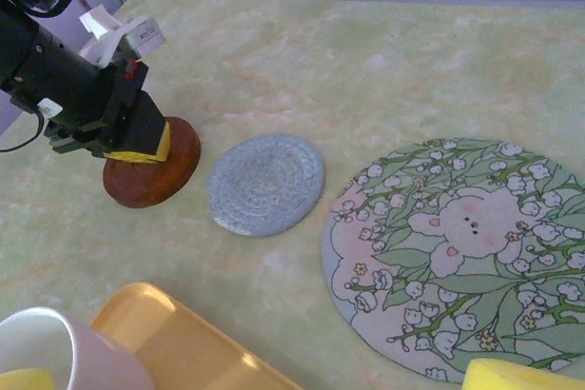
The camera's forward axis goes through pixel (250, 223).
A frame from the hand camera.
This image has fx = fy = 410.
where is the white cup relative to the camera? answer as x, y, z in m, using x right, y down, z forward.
(-0.081, 0.090, 0.225)

